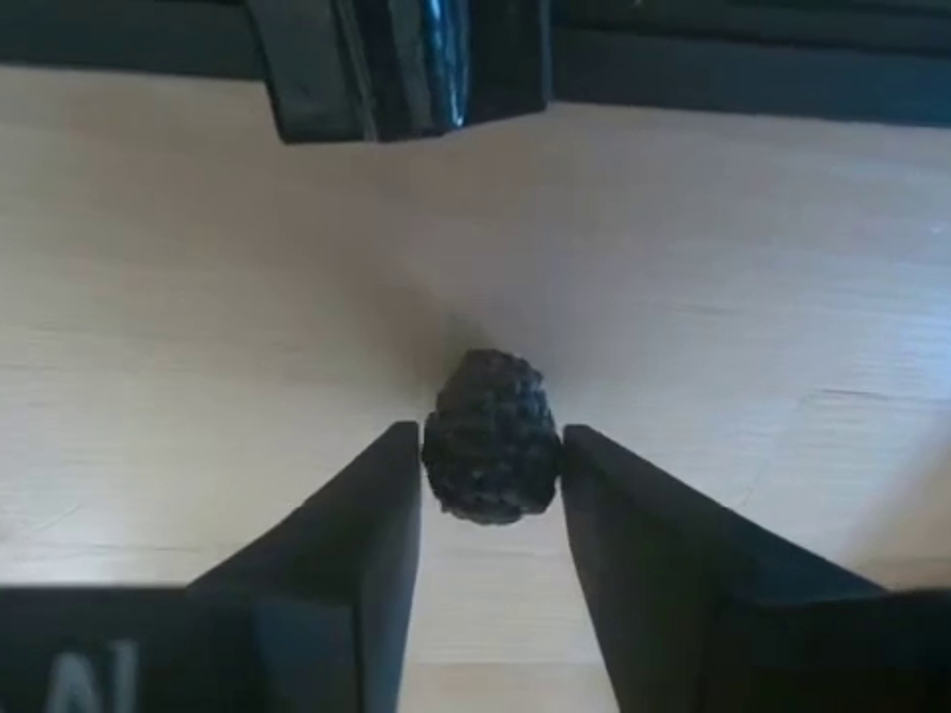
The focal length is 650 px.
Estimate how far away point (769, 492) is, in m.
0.132
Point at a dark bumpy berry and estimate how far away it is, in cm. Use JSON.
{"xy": [494, 436], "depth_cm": 9.9}
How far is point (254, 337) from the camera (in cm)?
10.4
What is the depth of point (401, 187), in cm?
9.1
